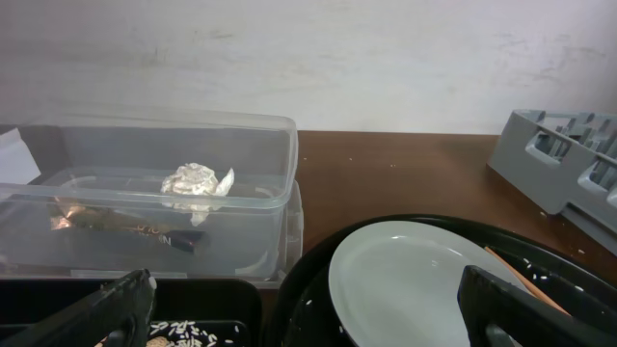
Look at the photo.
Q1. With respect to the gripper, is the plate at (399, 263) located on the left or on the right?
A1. Right for the plate at (399, 263).

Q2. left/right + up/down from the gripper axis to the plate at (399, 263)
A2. It's 9.6 centimeters to the right and 15.7 centimeters down in the gripper's frame.

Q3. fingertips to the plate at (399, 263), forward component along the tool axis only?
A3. About 18.4 centimeters along the axis.

